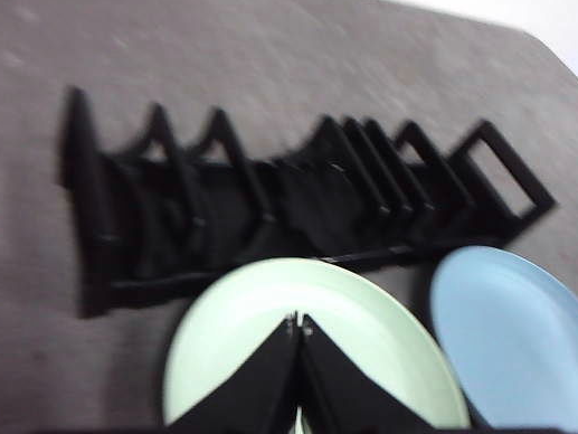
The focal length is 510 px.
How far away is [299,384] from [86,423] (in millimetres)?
207

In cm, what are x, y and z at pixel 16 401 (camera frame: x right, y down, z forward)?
(-14.2, 9.6, 26.7)

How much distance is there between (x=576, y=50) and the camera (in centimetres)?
116.6

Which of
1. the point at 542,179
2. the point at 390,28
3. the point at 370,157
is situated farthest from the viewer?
the point at 390,28

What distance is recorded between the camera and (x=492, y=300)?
0.458 m

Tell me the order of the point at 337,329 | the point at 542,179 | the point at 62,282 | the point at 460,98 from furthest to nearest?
the point at 460,98 → the point at 542,179 → the point at 337,329 → the point at 62,282

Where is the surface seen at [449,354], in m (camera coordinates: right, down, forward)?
(0.127, 0.109, 0.398)

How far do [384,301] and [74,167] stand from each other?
237 millimetres

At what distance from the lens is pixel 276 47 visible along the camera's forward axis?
24.22 inches

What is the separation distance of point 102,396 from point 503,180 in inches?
20.21

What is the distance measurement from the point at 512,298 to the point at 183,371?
321mm

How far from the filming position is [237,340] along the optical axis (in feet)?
1.107

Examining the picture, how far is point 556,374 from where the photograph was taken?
42.9 cm

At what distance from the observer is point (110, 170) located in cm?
36.0

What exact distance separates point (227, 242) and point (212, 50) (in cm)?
28.0

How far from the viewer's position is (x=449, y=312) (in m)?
0.426

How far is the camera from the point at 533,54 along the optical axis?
0.981 meters

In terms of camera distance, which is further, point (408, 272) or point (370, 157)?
point (408, 272)

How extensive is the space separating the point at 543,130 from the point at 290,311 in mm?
578

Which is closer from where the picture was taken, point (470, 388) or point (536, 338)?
point (470, 388)

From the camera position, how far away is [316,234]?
1.322ft

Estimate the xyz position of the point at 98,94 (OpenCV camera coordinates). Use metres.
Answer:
(-0.162, -0.105, 0.441)

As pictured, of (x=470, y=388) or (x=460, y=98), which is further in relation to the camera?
(x=460, y=98)
